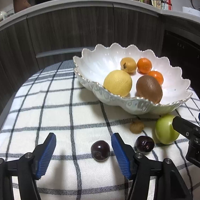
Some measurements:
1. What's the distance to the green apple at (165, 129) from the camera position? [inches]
Approximately 5.3 inches.
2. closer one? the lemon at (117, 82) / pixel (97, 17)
That's the lemon at (117, 82).
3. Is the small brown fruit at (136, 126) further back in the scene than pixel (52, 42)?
no
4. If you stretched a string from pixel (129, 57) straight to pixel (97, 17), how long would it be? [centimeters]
Around 49.1 centimeters.
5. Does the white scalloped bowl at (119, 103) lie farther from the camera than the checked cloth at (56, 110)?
no
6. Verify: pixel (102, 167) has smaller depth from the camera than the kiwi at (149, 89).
yes
